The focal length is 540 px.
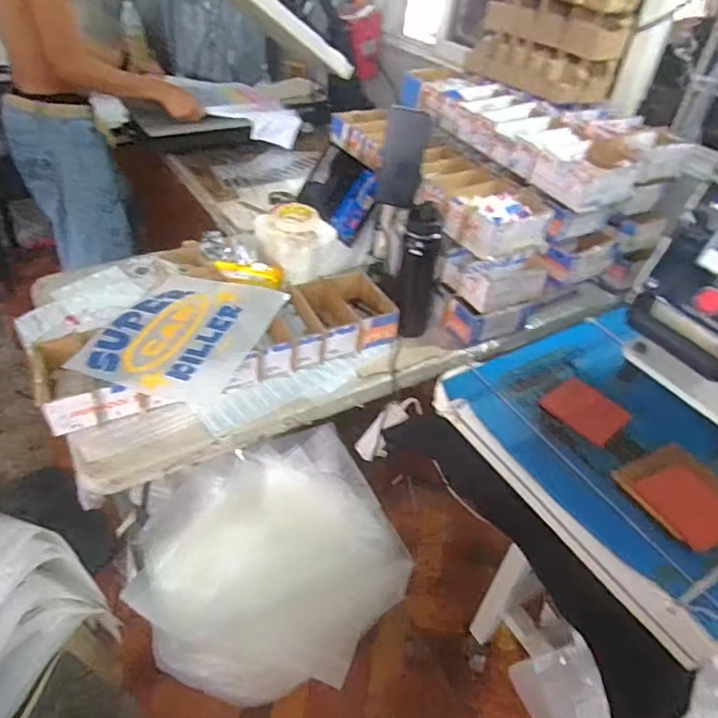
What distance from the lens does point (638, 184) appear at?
1.165 metres

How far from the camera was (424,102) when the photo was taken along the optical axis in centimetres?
135.6

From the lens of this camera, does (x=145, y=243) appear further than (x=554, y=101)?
Yes

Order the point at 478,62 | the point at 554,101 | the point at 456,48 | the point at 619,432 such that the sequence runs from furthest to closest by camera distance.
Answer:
the point at 456,48, the point at 478,62, the point at 554,101, the point at 619,432

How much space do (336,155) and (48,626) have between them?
3.661 feet

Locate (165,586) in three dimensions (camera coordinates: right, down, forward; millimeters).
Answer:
(-394, 463, 1103)

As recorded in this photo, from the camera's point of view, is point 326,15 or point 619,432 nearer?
point 619,432

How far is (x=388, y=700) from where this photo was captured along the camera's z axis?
130.9 centimetres

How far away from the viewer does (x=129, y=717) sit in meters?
1.220

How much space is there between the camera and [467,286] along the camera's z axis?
1.086 metres

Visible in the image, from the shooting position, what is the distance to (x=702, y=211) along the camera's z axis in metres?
0.541

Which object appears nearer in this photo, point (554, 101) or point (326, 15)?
point (554, 101)

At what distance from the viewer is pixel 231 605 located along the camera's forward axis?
109.1 cm

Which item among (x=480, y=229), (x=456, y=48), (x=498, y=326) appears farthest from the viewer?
(x=456, y=48)

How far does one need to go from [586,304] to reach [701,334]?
0.689 m

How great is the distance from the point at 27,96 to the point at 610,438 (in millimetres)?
1735

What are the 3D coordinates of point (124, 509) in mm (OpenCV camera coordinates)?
(-428, 275, 987)

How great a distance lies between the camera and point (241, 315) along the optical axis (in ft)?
3.417

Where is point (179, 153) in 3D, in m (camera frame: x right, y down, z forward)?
(-0.614, -0.706, 1.857)

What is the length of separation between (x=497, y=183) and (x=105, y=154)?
126.8cm

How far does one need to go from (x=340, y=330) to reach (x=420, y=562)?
35.35 inches

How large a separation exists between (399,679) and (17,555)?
3.140 ft

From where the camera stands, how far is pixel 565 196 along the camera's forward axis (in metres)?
1.083
